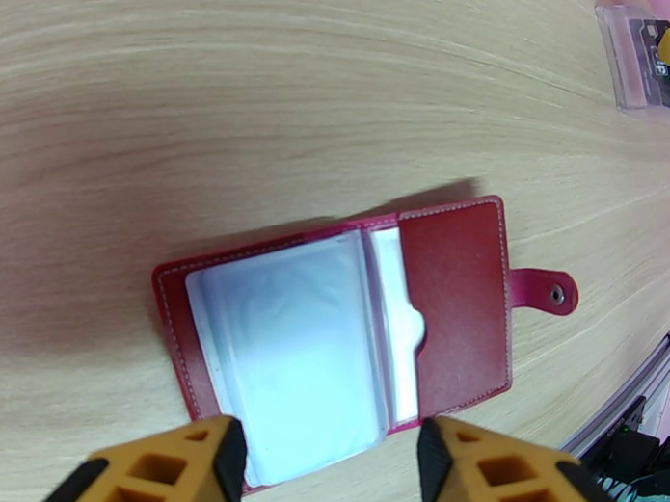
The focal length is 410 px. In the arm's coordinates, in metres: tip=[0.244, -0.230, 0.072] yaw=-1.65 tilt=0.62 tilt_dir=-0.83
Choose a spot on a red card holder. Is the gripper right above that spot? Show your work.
Red card holder: pixel (464, 291)
Spot straight below the gripper: (263, 366)
Offset right in the picture ≈ 0.096 m
Offset up in the picture ≈ 0.021 m
Picture right, in the arm's axes = (cos(yaw), sin(yaw)) = (cos(-1.65), sin(-1.65)) = (-0.079, -0.997)
Picture up, in the arm's axes = (-sin(yaw), cos(yaw)) = (0.997, -0.079)
Move = offset right · picture right + offset up · picture up = 0.096 · (-0.079, -0.997) + 0.021 · (0.997, -0.079) = (0.013, -0.097) m
Goal = tip + move = (0.244, -0.230) + (0.013, -0.097) = (0.257, -0.327) m
Distance to move = √(0.013² + (-0.097)²) = 0.098 m
Lined up (within 0.02 m)? 0.098 ≥ 0.02, so no
